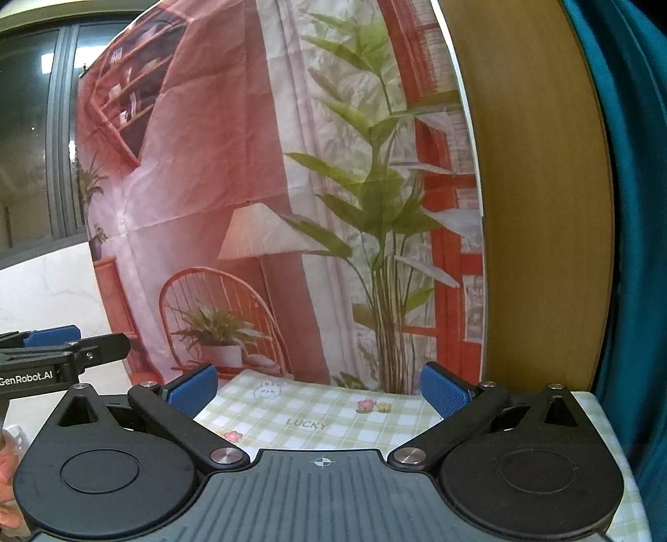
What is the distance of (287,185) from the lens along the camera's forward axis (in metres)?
0.64

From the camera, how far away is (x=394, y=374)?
28.63 inches

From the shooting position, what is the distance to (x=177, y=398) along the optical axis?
0.306 feet

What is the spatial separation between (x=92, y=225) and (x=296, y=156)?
811 mm

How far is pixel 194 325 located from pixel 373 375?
54.1cm

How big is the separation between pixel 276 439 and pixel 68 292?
105.9cm

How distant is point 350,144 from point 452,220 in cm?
25.1

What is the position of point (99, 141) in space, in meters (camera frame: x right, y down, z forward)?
(-0.753, -0.514, 0.771)

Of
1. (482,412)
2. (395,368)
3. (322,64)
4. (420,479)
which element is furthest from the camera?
(395,368)

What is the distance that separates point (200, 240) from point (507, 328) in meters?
0.77

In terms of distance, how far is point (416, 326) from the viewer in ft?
2.17

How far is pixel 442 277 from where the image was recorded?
60.2 centimetres

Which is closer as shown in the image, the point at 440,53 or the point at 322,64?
the point at 440,53

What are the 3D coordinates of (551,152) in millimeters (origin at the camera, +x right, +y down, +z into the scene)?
(460, -278, 447)

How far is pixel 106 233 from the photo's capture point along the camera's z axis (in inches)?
34.02

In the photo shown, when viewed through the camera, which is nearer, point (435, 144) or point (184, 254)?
point (435, 144)

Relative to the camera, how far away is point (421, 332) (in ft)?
2.16

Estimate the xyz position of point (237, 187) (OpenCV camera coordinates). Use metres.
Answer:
(-0.192, -0.241, 0.677)

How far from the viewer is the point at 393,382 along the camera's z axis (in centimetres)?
73.9

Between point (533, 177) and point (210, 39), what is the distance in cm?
81.9

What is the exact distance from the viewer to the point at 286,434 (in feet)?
1.97

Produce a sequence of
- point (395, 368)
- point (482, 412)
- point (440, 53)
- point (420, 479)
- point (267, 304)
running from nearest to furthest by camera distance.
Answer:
point (420, 479)
point (482, 412)
point (440, 53)
point (395, 368)
point (267, 304)
